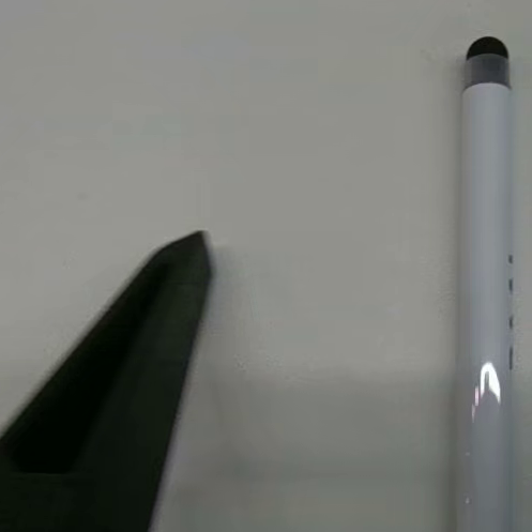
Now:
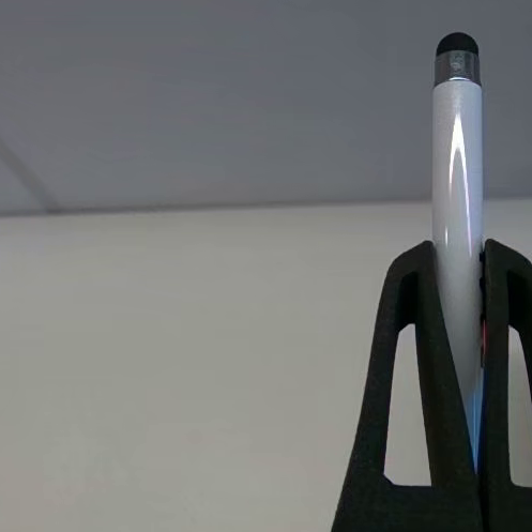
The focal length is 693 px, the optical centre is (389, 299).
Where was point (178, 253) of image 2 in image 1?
out of view
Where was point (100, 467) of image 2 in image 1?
[17, 25]
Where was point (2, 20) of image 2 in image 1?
out of view
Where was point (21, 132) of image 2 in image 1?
out of view
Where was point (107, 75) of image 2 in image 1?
out of view
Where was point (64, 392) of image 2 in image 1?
out of view
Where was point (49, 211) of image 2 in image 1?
out of view
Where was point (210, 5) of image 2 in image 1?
out of view
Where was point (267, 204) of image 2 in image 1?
out of view
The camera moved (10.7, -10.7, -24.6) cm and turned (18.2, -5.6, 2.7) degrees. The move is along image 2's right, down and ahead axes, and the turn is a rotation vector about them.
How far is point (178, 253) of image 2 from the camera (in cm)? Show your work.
In image 1: out of view, so can't triangulate
Estimated depth ~ 48.5 cm
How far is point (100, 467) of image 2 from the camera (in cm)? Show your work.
In image 1: (17, 25)
Lens distortion: small
Corrected for the turn = (17, 25) rotated by (-18.2, 5.6, -2.7) degrees = (114, 279)
Shift in y = 279 - 467 = -188 px
Pixels from centre = 279 - 299 = -20 px
Depth = (focal length * move down - pixels from centre * move ahead) / shift = (693 * (-10.7) - (-20) * (-24.6)) / (-188) = (-7415.1 - 492) / (-188) = -7907.1 / (-188) = 42.1 cm
